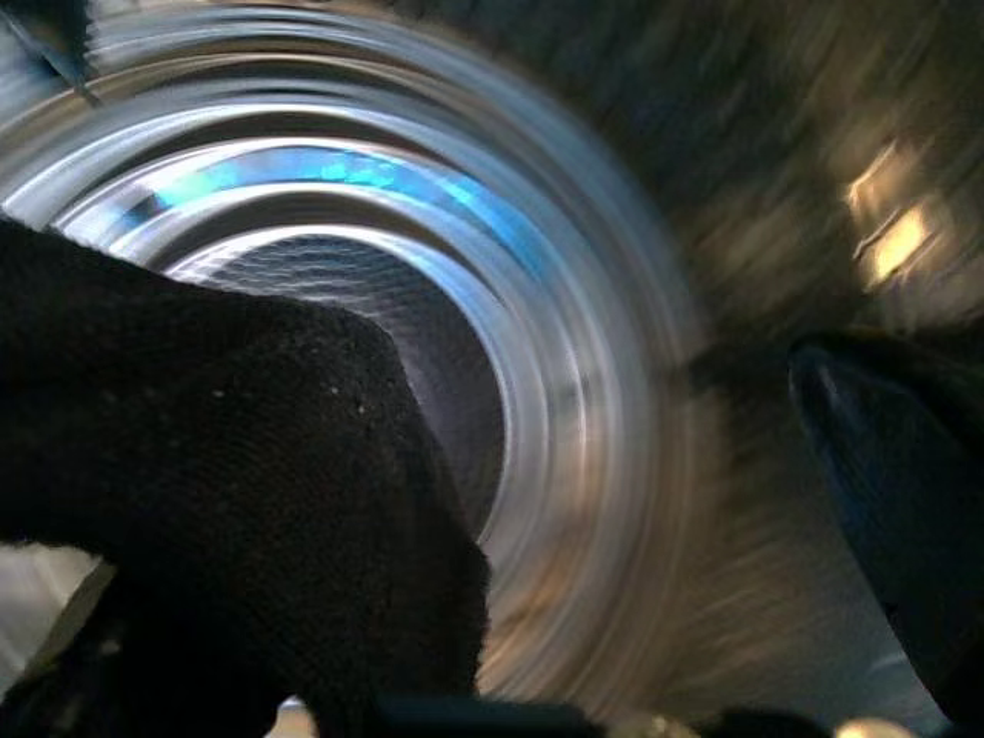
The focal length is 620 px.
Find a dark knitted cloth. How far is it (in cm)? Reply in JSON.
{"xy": [226, 445], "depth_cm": 5.7}
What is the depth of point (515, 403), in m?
0.498
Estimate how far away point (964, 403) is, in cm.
6.7
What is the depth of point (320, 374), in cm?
7.3
